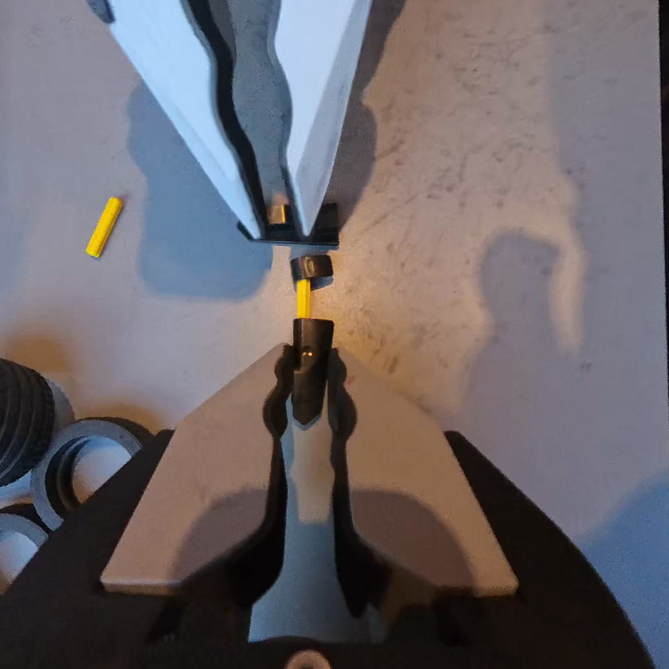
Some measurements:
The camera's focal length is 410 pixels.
how far away is the point at (498, 545) from the camera in this shot
Use meters.
Answer: Approx. 0.067 meters.
how far away is the point at (649, 547) from the camera in this shot
Use meters.
Answer: Approx. 0.146 meters.
how far away is the point at (420, 332) from the camera in this shot
Use meters.
Answer: Approx. 0.159 meters.
